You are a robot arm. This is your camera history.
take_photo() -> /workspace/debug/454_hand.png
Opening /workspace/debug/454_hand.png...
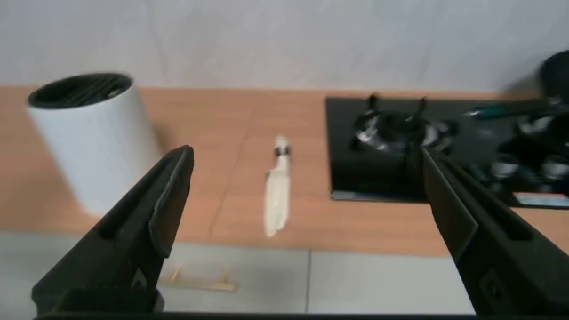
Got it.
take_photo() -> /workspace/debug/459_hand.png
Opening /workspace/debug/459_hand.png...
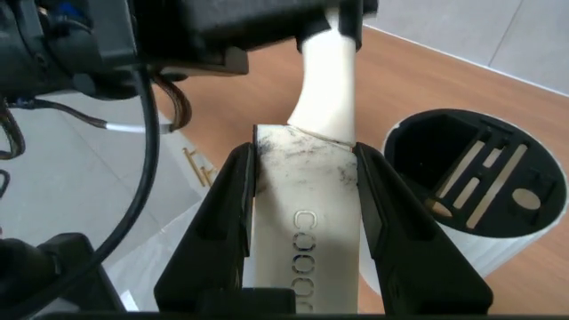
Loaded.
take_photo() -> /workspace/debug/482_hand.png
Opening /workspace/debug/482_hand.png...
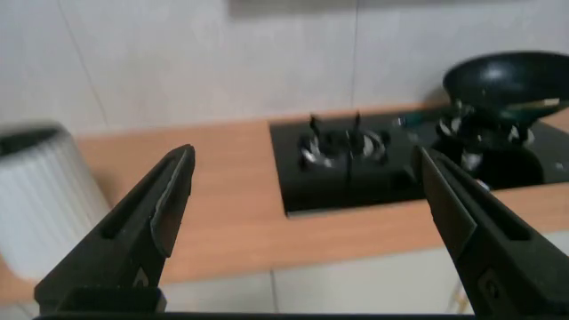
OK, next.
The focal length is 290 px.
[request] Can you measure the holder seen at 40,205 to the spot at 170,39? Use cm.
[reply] 56.2 centimetres
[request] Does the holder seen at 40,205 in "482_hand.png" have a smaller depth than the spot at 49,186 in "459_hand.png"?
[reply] yep
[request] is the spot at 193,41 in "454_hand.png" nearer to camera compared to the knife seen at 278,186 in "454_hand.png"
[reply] nope
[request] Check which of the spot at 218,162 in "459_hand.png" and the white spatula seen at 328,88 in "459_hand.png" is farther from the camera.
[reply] the spot at 218,162 in "459_hand.png"
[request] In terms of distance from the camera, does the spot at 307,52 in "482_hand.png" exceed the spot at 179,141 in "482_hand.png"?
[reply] yep
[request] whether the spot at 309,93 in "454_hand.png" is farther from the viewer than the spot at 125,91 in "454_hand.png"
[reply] yep
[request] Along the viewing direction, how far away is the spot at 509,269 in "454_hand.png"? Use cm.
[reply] 6.9 centimetres
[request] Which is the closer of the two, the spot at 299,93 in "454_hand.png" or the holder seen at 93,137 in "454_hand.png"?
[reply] the holder seen at 93,137 in "454_hand.png"
